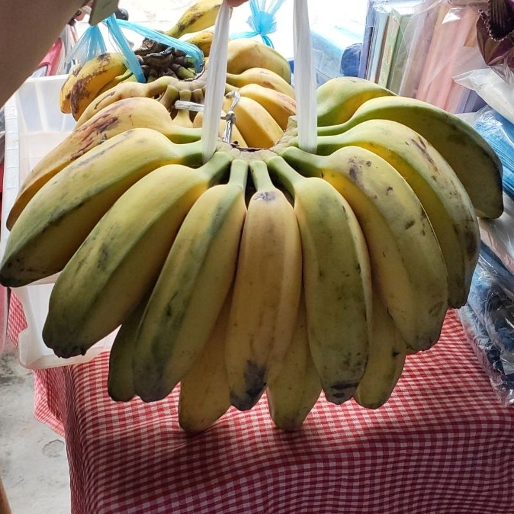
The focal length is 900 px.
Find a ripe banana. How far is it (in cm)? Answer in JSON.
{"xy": [331, 281], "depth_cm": 58.4}
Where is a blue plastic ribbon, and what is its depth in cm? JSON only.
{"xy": [167, 42], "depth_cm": 76.8}
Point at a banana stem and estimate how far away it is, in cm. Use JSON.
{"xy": [304, 161], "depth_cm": 62.4}
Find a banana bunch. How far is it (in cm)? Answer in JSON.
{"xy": [169, 85], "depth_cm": 74.1}
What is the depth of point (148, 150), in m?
0.61
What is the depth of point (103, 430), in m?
0.68
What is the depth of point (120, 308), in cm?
59.7
